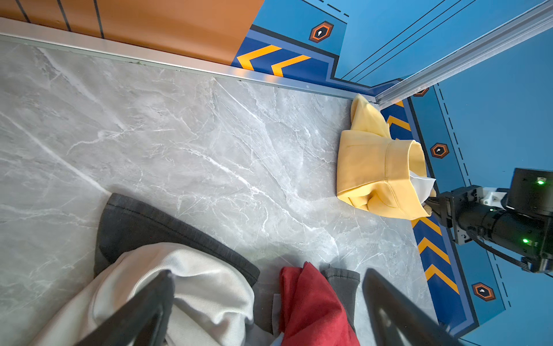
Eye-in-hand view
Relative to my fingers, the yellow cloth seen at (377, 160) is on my right.
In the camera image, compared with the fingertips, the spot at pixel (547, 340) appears lower.
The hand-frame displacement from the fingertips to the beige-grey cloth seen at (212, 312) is 5.6 cm left, 11.9 cm down and 5.2 cm forward.
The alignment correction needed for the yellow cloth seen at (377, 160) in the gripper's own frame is 23.3 cm right and 8.0 cm down.
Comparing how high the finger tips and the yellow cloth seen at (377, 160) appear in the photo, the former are lower.
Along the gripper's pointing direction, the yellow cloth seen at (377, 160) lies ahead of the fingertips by 31.2 cm.
